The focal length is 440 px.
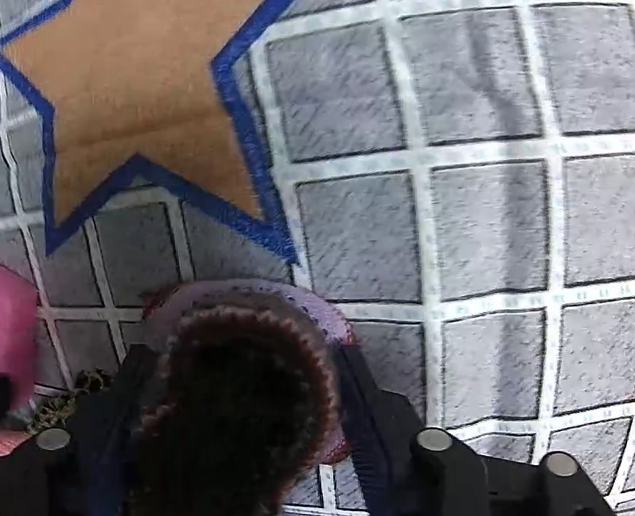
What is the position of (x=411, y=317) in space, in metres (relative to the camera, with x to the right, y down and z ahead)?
(0.028, 0.017, 0.128)

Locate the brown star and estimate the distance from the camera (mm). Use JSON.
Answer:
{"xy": [146, 66], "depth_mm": 131}

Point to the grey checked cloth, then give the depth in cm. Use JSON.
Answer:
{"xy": [560, 109], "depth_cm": 9.9}

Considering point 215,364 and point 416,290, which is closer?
point 215,364

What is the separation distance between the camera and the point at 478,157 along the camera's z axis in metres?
0.110

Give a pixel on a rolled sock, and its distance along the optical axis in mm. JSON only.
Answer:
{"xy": [247, 411], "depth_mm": 98}

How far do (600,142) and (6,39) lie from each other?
0.235 m

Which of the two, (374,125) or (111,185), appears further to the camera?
(111,185)

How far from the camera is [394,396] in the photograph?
9.3 centimetres

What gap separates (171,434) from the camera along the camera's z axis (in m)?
0.094

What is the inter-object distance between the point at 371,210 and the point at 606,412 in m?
0.103

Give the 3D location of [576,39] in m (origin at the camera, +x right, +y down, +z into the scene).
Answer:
(0.072, -0.055, 0.092)

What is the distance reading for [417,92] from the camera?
11.0 cm

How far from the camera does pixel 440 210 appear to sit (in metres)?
0.117

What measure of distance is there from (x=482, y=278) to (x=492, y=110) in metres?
0.045

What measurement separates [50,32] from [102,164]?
0.213 ft

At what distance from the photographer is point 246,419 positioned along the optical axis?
98 millimetres

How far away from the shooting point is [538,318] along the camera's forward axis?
0.116 meters

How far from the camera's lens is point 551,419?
12.1cm

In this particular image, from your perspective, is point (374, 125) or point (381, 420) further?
point (374, 125)
